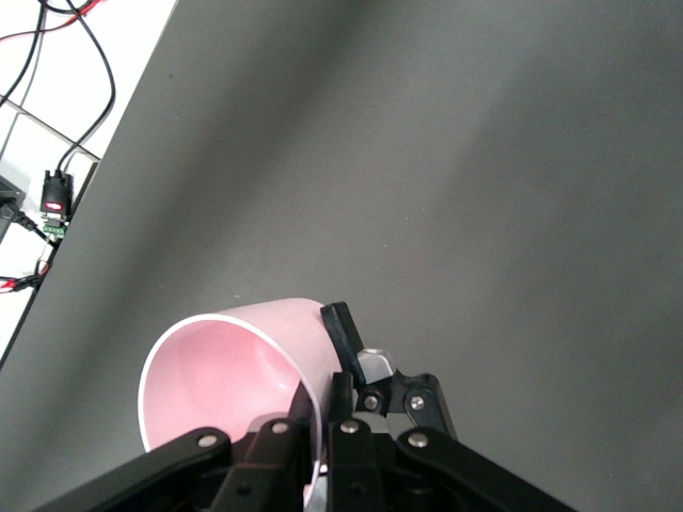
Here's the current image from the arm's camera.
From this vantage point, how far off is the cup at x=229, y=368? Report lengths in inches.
Roughly 8.0 in.
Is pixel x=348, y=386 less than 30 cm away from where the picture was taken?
yes
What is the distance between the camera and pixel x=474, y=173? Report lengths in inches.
Somewhere near 19.4 in.
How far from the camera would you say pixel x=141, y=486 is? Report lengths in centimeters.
About 9.3 cm from the camera.
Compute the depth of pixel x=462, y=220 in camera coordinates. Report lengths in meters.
Depth: 0.506 m.
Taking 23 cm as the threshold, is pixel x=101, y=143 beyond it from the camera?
yes
